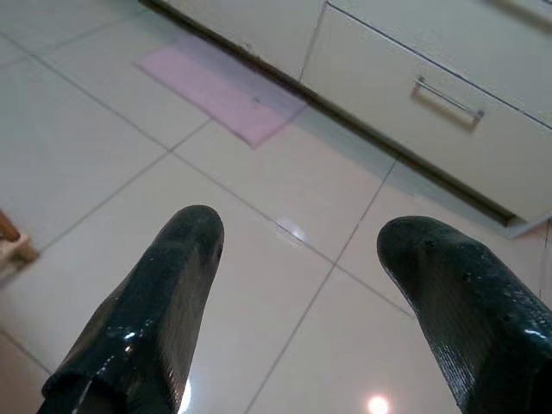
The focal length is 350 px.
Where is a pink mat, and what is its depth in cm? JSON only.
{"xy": [219, 91], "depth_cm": 98.2}
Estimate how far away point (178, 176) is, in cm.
83.5
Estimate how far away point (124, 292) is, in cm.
6.1
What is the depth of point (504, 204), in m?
0.925
